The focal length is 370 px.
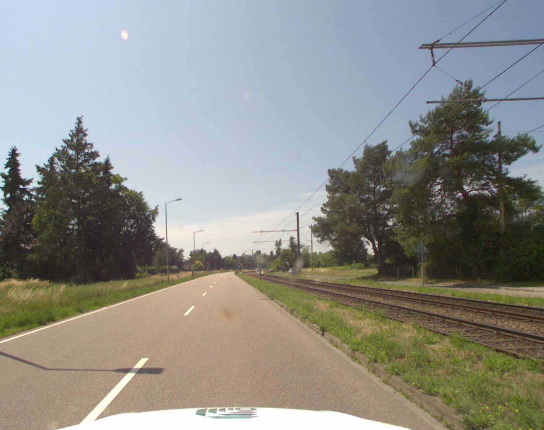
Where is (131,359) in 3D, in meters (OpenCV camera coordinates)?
(-2.33, 2.33, 5.68)

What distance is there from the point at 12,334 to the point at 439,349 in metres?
8.81

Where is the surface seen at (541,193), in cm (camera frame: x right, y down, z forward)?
(2001, -131, 3204)

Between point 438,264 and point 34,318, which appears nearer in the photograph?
point 34,318

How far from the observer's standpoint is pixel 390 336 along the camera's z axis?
6.69m

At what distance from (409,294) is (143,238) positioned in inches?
2038

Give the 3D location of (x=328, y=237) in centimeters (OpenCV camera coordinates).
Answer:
(675, 296, 4911)

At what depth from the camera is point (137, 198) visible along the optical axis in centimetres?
6384

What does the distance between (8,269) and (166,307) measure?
166 ft

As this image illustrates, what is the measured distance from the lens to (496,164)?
1195 inches

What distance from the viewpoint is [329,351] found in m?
6.48

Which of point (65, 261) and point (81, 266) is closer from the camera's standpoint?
point (81, 266)

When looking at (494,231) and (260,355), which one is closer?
(260,355)

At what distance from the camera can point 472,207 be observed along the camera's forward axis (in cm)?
3077

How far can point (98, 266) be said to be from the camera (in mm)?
55209

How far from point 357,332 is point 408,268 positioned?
4026 centimetres

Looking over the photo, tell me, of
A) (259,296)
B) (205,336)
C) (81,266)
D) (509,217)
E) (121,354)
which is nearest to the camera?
(121,354)

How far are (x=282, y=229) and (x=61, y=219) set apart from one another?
33.0 m

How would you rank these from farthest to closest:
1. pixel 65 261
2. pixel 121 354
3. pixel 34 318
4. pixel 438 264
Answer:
1. pixel 65 261
2. pixel 438 264
3. pixel 34 318
4. pixel 121 354

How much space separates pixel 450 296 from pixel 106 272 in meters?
52.1

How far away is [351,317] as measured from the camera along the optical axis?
31.4ft

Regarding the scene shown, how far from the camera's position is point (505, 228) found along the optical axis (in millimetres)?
29129

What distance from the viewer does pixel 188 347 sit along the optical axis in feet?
22.0
